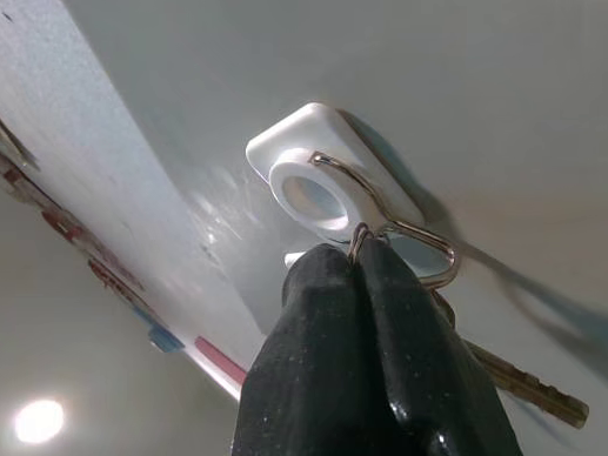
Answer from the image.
pixel x=398, y=87 depth from viewpoint:
8.9 cm.
pixel x=296, y=105 depth from viewpoint:
11.7 cm.
pixel x=530, y=221 depth from viewpoint:
9.1 cm.
pixel x=485, y=155 depth from viewpoint:
8.6 cm.
